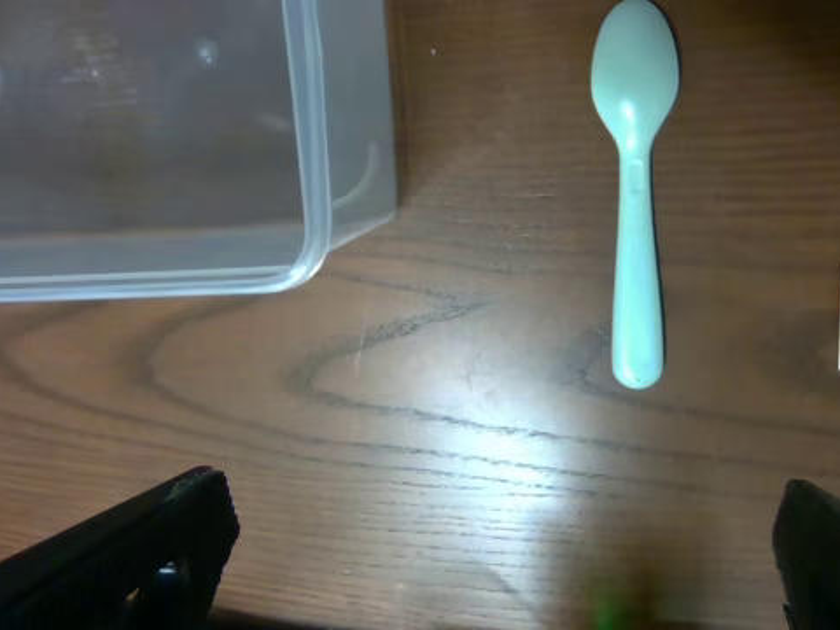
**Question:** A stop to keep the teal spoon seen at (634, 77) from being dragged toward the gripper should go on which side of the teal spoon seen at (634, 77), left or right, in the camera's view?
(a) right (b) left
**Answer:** b

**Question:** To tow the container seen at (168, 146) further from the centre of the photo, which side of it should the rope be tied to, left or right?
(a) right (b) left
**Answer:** b

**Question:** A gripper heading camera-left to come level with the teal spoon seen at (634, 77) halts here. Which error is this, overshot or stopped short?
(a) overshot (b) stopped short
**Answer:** a

